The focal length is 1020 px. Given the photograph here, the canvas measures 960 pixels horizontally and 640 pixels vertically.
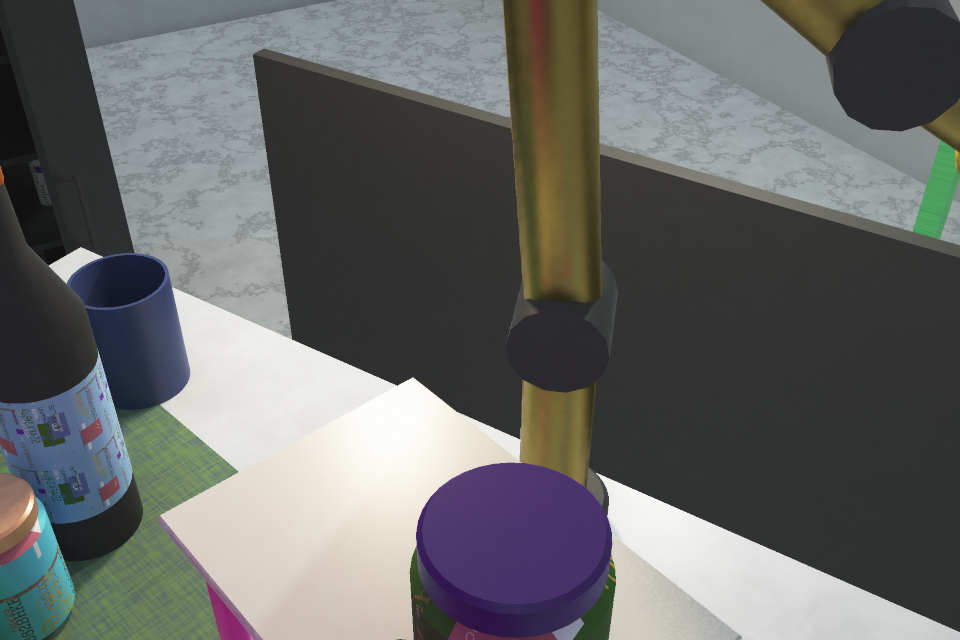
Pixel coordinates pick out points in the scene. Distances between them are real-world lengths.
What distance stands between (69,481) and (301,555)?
27.4cm

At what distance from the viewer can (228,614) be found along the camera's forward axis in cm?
52.2

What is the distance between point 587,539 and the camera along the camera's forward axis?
31.1 cm

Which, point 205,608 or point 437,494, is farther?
point 205,608

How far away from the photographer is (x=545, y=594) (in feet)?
0.97

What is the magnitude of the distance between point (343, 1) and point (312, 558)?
11.912 feet

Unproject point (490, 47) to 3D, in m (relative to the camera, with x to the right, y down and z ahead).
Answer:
(0.036, -0.934, 3.487)

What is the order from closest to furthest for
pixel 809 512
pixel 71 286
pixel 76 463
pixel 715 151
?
pixel 76 463
pixel 71 286
pixel 809 512
pixel 715 151

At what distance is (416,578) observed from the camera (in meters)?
0.32

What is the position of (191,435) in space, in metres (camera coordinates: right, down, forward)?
(-0.234, 0.094, 0.825)

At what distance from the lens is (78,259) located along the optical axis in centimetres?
102.8

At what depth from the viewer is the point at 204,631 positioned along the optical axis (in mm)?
676

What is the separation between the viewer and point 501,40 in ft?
11.60

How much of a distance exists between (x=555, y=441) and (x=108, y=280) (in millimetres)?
423

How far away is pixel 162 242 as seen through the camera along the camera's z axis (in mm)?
2505

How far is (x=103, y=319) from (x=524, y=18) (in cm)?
45.3

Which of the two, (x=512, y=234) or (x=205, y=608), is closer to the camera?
(x=205, y=608)
